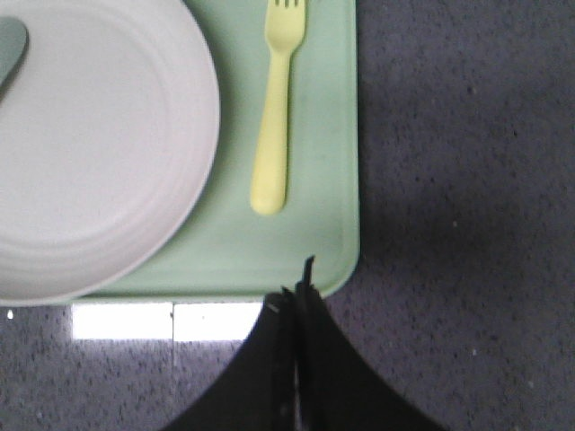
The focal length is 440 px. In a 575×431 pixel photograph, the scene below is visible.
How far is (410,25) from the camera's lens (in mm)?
286

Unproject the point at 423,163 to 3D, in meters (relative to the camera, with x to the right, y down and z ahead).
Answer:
(0.088, -0.026, 0.280)

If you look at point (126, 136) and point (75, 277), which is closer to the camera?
point (75, 277)

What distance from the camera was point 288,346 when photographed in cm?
8.8

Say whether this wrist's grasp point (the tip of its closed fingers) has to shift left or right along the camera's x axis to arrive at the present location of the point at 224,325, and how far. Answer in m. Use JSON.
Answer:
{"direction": "left", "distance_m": 0.041}

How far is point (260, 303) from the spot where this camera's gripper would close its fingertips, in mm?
164

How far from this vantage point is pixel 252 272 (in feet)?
0.910

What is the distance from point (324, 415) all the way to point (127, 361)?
0.810ft

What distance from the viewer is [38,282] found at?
0.261m

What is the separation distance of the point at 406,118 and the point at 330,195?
6.9 centimetres

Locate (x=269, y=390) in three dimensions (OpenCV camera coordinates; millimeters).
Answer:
(-2, 30, 71)

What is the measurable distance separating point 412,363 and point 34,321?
237 millimetres

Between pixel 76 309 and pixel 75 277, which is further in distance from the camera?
pixel 76 309

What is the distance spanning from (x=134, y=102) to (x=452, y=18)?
21.0 centimetres

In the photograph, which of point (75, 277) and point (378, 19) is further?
point (378, 19)

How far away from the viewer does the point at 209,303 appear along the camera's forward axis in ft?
0.913

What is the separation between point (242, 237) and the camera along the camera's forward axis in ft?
0.915

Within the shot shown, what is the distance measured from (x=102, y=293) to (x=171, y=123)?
113 mm

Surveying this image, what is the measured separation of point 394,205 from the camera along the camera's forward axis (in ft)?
0.914

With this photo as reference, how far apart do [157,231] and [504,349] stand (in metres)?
0.220

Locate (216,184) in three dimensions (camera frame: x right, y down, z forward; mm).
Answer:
(-43, -13, 282)

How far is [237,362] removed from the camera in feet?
0.264

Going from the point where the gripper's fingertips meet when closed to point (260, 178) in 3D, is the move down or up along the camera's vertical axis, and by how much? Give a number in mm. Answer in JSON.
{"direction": "up", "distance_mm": 49}

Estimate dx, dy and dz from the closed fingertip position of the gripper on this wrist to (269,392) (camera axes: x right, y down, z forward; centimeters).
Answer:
(-0.5, -0.2, -4.6)

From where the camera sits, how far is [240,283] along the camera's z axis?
277 mm
